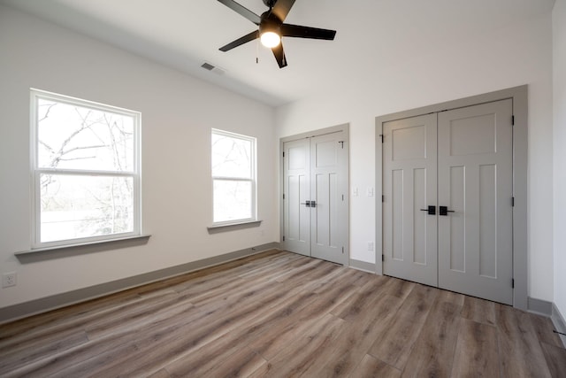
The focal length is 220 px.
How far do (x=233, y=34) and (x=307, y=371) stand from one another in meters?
3.27

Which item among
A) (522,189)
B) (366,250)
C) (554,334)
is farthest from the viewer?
(366,250)

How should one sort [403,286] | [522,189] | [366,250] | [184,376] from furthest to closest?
1. [366,250]
2. [403,286]
3. [522,189]
4. [184,376]

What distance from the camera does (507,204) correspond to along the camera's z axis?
2424 millimetres

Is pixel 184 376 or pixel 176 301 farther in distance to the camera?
pixel 176 301

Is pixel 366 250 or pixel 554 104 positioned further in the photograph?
pixel 366 250

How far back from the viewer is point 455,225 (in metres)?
2.73

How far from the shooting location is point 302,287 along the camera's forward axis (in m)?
2.91

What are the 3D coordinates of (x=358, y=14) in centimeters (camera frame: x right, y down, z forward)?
(76, -176, 226)

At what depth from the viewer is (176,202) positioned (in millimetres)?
3307

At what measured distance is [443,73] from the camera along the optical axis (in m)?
2.79

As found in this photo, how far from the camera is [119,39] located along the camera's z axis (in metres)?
2.63

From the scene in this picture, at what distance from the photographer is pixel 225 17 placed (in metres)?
2.29

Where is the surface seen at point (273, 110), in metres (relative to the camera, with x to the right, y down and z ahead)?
(-0.20, -1.69, 4.79)

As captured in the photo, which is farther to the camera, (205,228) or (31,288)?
(205,228)

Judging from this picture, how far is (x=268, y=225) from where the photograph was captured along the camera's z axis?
4.66 m

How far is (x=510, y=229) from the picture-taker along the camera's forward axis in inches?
94.6

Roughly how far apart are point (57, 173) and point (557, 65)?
5143mm

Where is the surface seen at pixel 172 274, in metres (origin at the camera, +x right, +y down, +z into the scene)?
(-1.60, 1.24, 3.24)

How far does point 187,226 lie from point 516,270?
13.4ft

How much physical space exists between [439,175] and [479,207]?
544 millimetres

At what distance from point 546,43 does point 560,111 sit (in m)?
0.79

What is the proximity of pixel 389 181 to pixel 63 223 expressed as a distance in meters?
4.09
